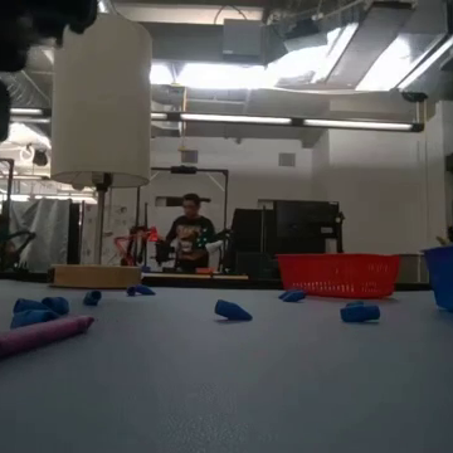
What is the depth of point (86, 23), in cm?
23.8
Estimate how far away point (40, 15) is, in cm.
22.8
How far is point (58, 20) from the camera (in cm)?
23.3
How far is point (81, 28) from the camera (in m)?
0.252
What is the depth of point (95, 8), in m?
0.236
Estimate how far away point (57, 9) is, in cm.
23.0
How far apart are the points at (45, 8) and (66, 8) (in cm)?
1.1
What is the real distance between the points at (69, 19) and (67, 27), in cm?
0.9
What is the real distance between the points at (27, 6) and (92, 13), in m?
0.034
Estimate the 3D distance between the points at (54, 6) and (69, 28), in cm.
1.9
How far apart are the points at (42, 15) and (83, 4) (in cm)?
2.4
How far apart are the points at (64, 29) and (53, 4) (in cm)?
1.7
